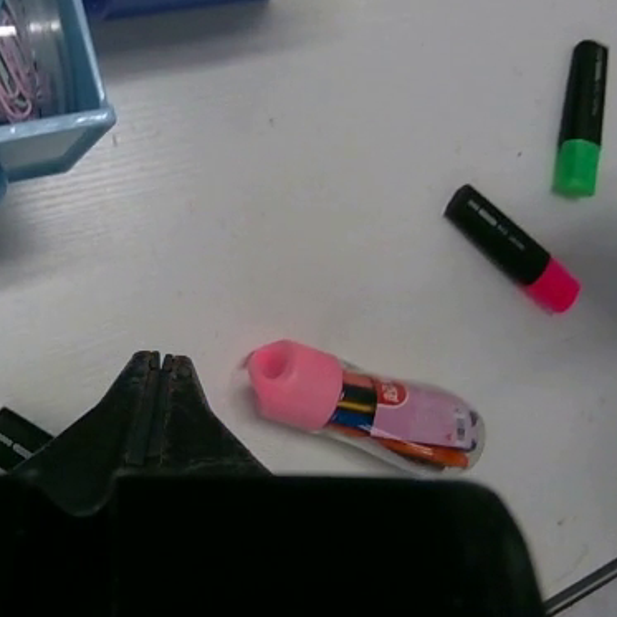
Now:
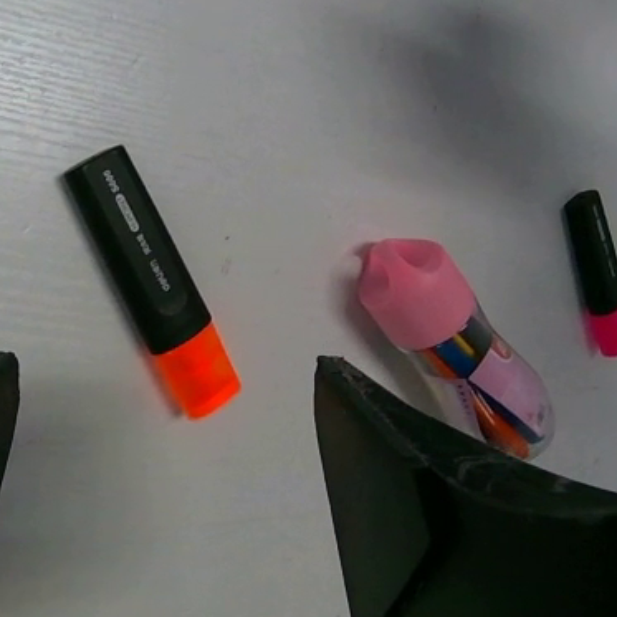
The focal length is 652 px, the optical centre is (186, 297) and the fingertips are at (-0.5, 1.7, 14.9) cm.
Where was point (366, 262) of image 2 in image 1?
[250, 374]
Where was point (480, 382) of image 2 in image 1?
[382, 432]
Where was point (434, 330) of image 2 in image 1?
[317, 414]
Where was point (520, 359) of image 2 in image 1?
[420, 391]
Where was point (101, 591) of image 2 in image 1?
out of view
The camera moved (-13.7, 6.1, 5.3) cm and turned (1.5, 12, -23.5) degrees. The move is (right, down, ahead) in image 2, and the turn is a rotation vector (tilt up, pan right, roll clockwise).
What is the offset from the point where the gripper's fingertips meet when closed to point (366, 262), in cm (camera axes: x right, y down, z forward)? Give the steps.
Same point in image 1: (250, 374)
Lens distortion: small
Without the rotation = (250, 374) rotated by (-1.5, -12, 23.5) degrees = (77, 383)
Shift in x = 77 − 366 = -289 px
Pixels from centre = 77 − 186 = -109 px
Depth = (focal length × move right − pixels from centre × move ahead) / shift = (652 × (-13.7) − (-109) × 5.3) / (-289) = (-8932.4 − (-577.7)) / (-289) = -8354.7 / (-289) = 28.9 cm
Right of the camera = (x − centre x) × depth / focal length = (366 − 186) × 28.9 / 652 = 8.0 cm
Down from the camera = (y − centre y) × depth / focal length = (262 − 297) × 28.9 / 652 = -1.6 cm
Offset = (right, down, depth) − fingertips = (8.0, -1.6, 28.9) − (-0.5, 1.7, 14.9) = (8.5, -3.3, 14.0) cm
Between the fingers? no
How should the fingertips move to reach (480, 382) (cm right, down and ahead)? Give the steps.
Same point in image 1: (382, 432)
Lens distortion: small
Without the rotation = (382, 432) rotated by (-1.5, -12, 23.5) degrees = (174, 484)
Shift in x = 174 − 480 = -306 px
Pixels from centre = 174 − 186 = -12 px
Depth = (focal length × move right − pixels from centre × move ahead) / shift = (652 × (-13.7) − (-12) × 5.3) / (-306) = (-8932.4 − (-63.6)) / (-306) = -8868.8 / (-306) = 29.0 cm
Right of the camera = (x − centre x) × depth / focal length = (480 − 186) × 29.0 / 652 = 13.1 cm
Down from the camera = (y − centre y) × depth / focal length = (382 − 297) × 29.0 / 652 = 3.8 cm
Offset = (right, down, depth) − fingertips = (13.1, 3.8, 29.0) − (-0.5, 1.7, 14.9) = (13.6, 2.1, 14.1) cm
Between the fingers? no
